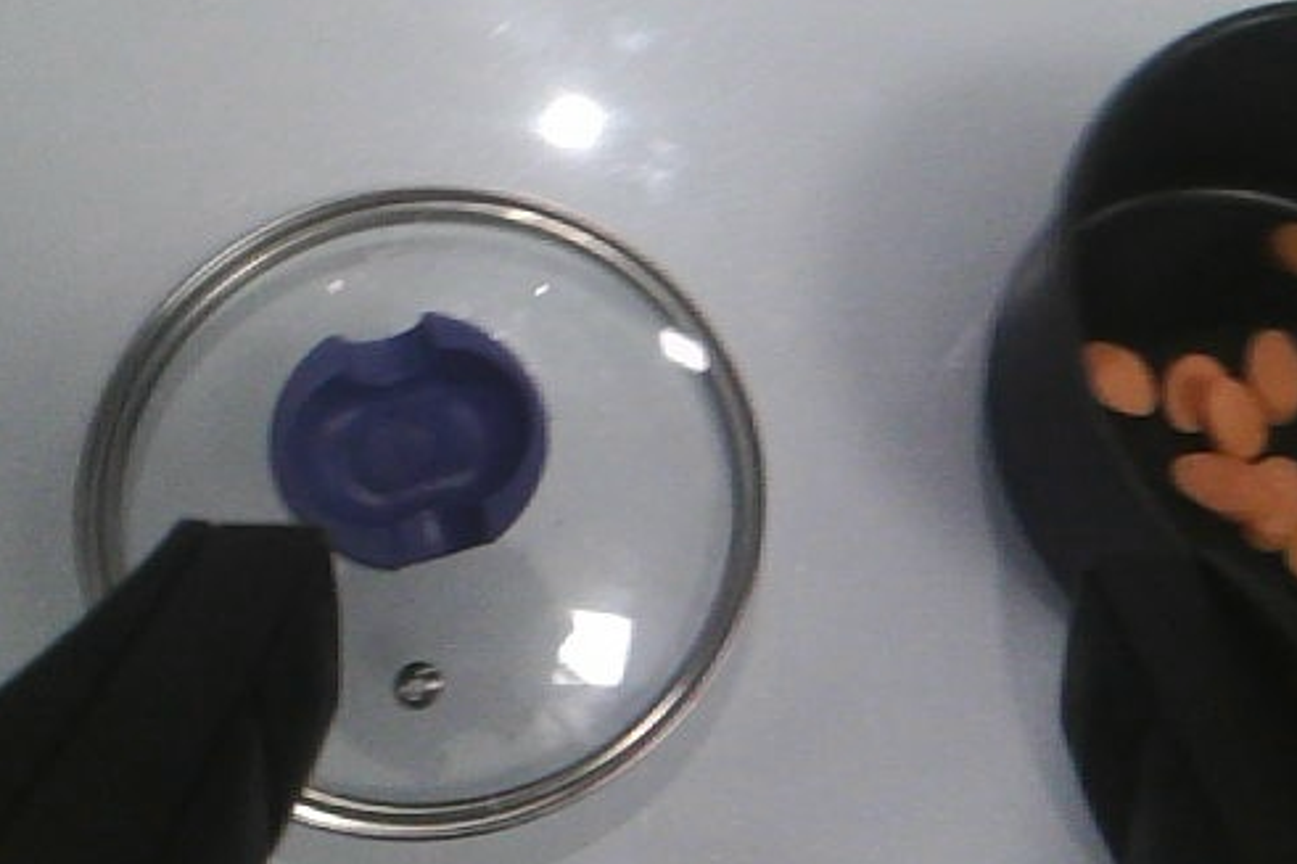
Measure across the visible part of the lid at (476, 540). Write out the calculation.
Actual span ≈ 17.6 cm
Edge pixels: (213, 261), (660, 736)
Span in pixels = √((660 - 213)² + (736 - 261)²) = 652 px
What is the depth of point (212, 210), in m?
0.37
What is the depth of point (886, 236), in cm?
38.0
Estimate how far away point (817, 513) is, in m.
0.35
